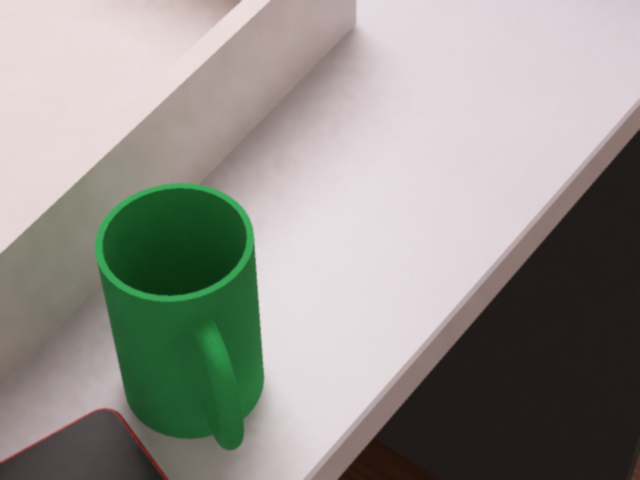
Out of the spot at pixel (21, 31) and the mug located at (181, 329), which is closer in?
mug located at (181, 329)
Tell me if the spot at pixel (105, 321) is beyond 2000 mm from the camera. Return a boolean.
False
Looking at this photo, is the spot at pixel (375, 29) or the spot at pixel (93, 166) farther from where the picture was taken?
spot at pixel (375, 29)
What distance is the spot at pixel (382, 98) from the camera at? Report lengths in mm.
749
